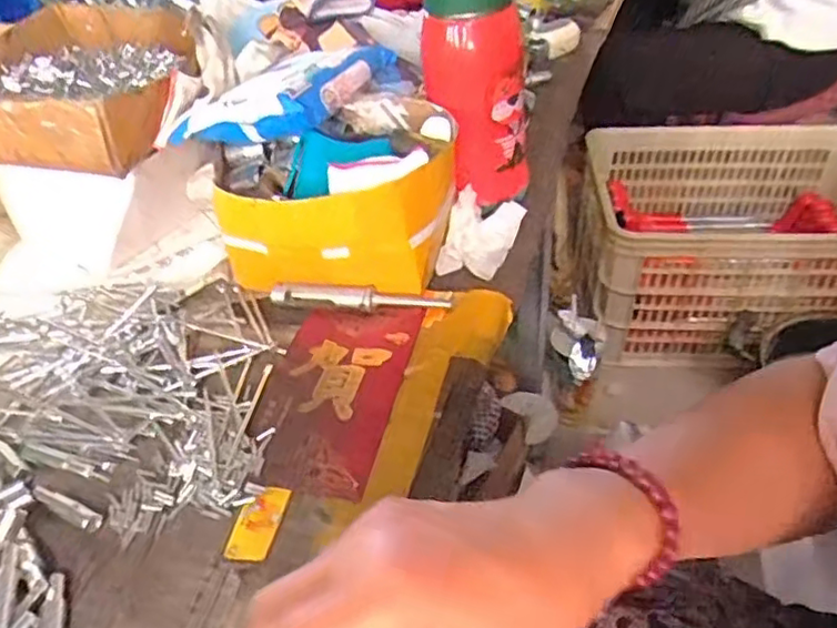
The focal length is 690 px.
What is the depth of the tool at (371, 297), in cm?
51.2
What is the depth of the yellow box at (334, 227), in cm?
50.8
